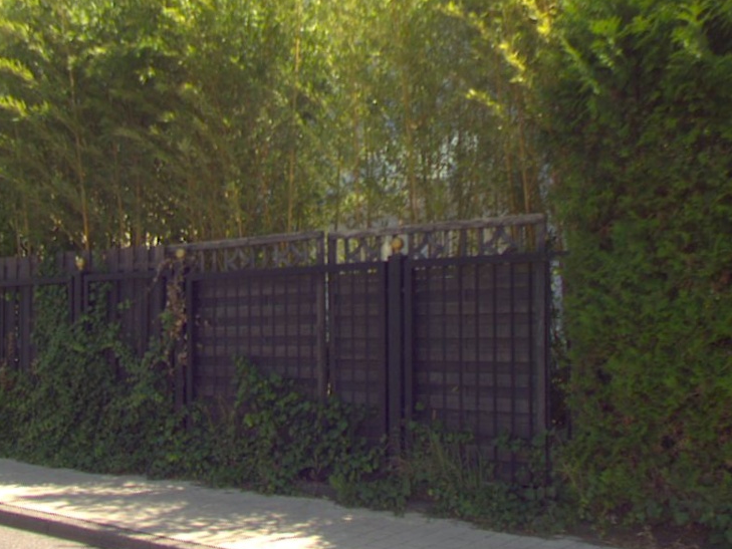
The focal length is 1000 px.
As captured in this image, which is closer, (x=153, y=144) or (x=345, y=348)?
(x=345, y=348)

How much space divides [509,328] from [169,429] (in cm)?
323

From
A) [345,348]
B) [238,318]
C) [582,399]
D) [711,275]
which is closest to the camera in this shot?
[711,275]

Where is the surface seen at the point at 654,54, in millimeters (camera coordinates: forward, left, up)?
(6125, -1611, 1224)

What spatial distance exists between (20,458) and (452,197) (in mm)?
4638

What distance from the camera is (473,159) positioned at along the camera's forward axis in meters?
8.00

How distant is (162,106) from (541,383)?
4322 mm

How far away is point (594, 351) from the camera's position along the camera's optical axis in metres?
7.66

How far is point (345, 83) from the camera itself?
28.3 feet

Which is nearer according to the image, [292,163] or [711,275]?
[711,275]

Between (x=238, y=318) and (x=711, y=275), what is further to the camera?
(x=238, y=318)

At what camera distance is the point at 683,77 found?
6.03m

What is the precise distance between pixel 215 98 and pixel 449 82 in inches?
77.8

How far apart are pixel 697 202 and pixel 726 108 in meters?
0.53

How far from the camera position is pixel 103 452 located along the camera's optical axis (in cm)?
871

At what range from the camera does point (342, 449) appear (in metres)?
7.65

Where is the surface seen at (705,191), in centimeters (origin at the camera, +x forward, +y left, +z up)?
(610, -188, 45)

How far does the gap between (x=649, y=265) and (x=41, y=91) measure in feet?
19.6

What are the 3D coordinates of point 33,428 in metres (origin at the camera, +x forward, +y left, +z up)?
(9.39, 3.24, -1.46)

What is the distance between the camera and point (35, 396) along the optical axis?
955 cm

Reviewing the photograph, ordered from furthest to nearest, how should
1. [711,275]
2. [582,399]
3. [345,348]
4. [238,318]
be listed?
[238,318]
[345,348]
[582,399]
[711,275]

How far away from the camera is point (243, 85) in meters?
8.51

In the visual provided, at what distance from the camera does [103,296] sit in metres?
9.18
